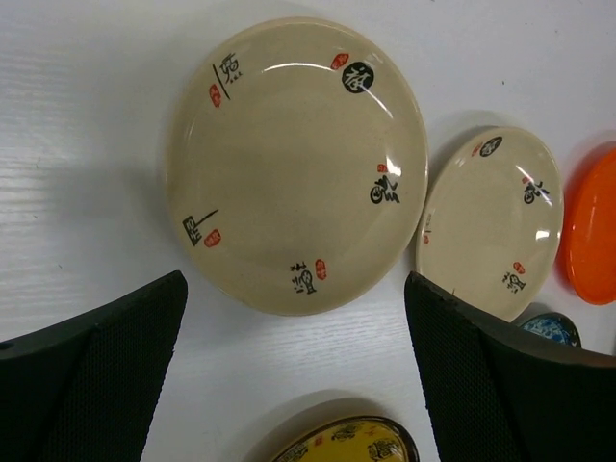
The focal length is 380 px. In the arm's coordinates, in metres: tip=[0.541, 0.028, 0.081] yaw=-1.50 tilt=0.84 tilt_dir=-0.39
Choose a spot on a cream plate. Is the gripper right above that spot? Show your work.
Cream plate: at (295, 180)
Going straight down, the gripper lands at: (247, 250)
Error right in the image ≈ 0.028 m
Error up in the image ≈ 0.037 m
Image right, in the arm's axes = (cos(yaw), sin(yaw)) = (cos(-1.50), sin(-1.50)) = (0.071, -0.997)
Image up, in the arm's axes = (-sin(yaw), cos(yaw)) = (0.997, 0.071)
Move = error right * image right + error up * image up = 0.028 * (0.071, -0.997) + 0.037 * (0.997, 0.071) = (0.039, -0.025) m
Target = tip + move = (0.541, 0.028) + (0.039, -0.025) = (0.580, 0.003) m
Distance to move = sqrt(0.039^2 + (-0.025)^2) = 0.046 m
Lined up (within 0.02 m)? 0.046 >= 0.02, so no
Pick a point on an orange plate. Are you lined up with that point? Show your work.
Orange plate: at (589, 240)
Going straight down, the gripper lands at: (247, 250)
Error right in the image ≈ 0.323 m
Error up in the image ≈ -0.016 m, ignoring height (the point only appears above the landing spot because of the viewpoint)
Image right, in the arm's axes = (cos(yaw), sin(yaw)) = (cos(-1.50), sin(-1.50)) = (0.071, -0.997)
Image up, in the arm's axes = (-sin(yaw), cos(yaw)) = (0.997, 0.071)
Move = error right * image right + error up * image up = 0.323 * (0.071, -0.997) + (-0.016) * (0.997, 0.071) = (0.007, -0.323) m
Target = tip + move = (0.541, 0.028) + (0.007, -0.323) = (0.548, -0.295) m
Distance to move = sqrt(0.007^2 + (-0.323)^2) = 0.323 m
Lined up (within 0.02 m)? 0.323 >= 0.02, so no
